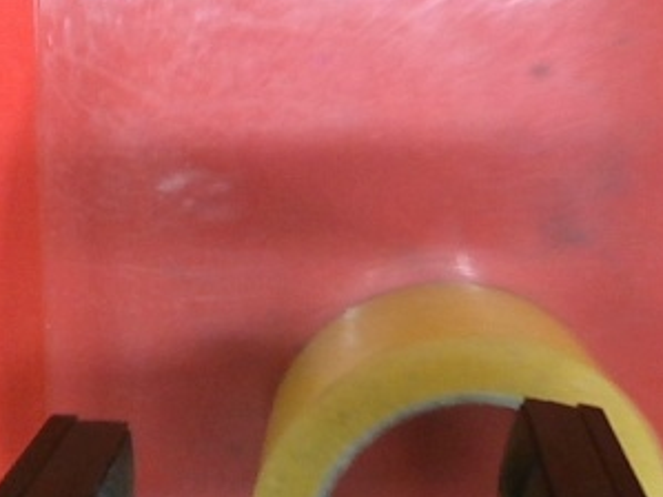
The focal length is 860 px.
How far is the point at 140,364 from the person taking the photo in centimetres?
26.1

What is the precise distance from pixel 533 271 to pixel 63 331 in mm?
139

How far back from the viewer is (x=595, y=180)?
0.812ft

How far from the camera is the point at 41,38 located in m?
0.239

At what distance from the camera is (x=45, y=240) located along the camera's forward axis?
0.830 feet

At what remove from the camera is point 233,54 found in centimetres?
24.0

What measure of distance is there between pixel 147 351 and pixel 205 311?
0.021m

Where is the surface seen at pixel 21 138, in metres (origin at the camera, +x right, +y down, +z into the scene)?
(-0.086, -0.031, 0.240)

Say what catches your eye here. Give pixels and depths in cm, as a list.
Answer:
- tape (417, 345): 18.6 cm

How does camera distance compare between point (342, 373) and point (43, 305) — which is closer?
point (342, 373)

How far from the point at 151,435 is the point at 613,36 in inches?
7.07

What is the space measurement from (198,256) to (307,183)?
3.8 cm

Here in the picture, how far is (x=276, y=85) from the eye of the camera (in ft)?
0.794

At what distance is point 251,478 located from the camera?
0.269m

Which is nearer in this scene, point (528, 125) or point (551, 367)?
point (551, 367)

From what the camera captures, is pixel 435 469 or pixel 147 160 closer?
pixel 147 160

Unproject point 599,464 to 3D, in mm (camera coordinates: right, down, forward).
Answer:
(40, 32, 128)

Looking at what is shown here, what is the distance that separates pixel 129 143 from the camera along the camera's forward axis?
9.68 inches
